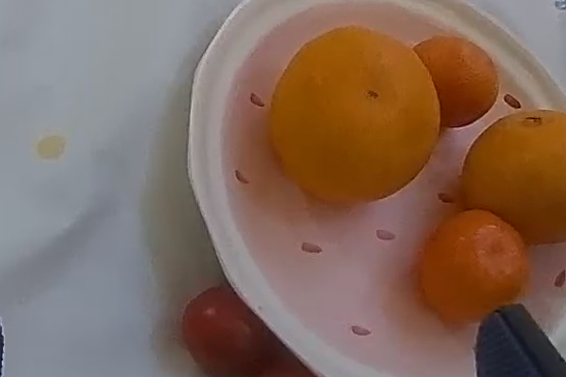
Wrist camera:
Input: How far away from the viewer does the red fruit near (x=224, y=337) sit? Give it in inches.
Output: Maybe 7.6 inches.
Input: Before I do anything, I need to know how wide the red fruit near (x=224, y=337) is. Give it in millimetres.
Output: 31 millimetres, roughly.
